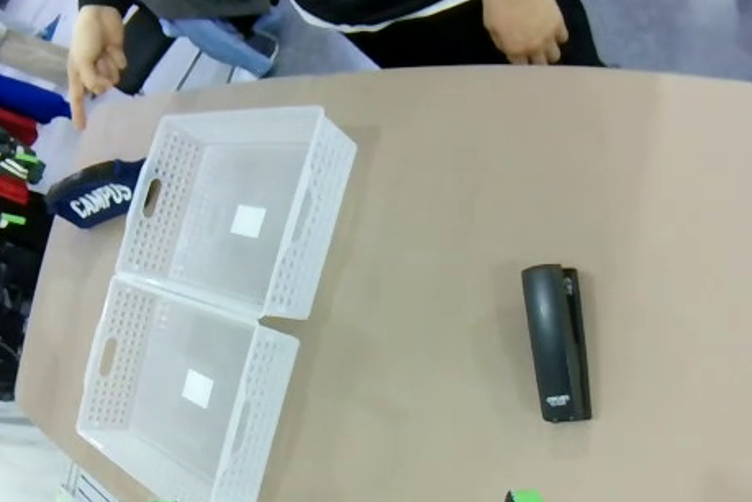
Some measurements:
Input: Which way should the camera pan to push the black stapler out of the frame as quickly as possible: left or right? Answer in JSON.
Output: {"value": "left"}
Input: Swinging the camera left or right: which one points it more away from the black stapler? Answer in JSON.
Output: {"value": "left"}
